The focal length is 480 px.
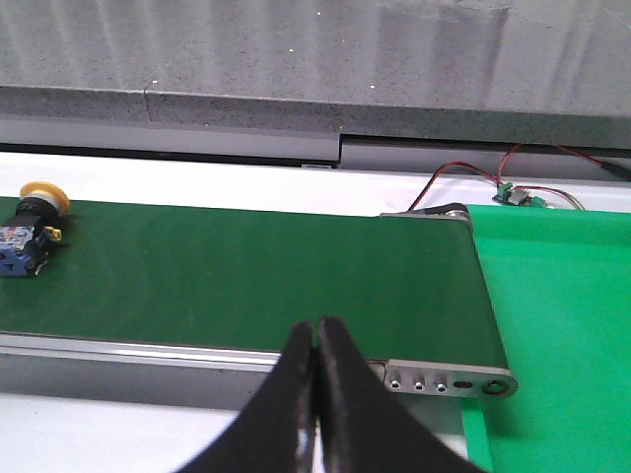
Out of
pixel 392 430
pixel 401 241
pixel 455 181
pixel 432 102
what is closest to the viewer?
pixel 392 430

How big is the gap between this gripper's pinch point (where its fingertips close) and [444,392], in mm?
220

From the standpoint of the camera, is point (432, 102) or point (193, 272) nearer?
point (193, 272)

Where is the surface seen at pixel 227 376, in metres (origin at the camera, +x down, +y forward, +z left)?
(0.103, 0.330, 0.058)

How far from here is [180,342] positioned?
0.318 metres

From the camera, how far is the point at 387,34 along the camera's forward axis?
736 millimetres

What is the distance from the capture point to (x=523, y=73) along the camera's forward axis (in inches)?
24.53

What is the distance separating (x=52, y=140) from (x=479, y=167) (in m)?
0.533

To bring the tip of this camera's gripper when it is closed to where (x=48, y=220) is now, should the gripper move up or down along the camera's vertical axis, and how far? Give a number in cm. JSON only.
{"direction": "up", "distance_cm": 3.6}

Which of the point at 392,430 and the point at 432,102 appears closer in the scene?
the point at 392,430

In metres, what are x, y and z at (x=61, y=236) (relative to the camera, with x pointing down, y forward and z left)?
(0.009, 0.397, 0.203)

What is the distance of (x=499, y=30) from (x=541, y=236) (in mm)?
421

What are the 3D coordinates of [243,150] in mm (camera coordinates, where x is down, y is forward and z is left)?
(-94, 612, 87)

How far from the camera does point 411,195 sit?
0.569 metres

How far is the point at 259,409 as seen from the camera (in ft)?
0.249

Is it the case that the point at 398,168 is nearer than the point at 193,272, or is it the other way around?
the point at 193,272

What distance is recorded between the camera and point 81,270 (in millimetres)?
367

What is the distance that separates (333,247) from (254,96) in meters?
0.245

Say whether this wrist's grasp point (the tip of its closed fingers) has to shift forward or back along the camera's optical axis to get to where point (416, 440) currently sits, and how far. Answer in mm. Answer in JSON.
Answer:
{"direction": "back", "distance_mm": 50}

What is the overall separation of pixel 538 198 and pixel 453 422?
300 millimetres

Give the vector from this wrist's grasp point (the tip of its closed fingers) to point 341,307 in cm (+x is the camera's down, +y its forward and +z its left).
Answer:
(2.7, 22.6, -1.8)

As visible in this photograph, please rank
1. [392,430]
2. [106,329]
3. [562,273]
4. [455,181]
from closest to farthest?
[392,430], [106,329], [562,273], [455,181]

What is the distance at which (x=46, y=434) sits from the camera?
34.1cm

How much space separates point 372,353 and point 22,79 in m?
0.529

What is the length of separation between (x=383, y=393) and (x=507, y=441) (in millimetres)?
307

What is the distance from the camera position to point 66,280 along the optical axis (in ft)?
1.177

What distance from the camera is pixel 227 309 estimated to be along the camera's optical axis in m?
0.339
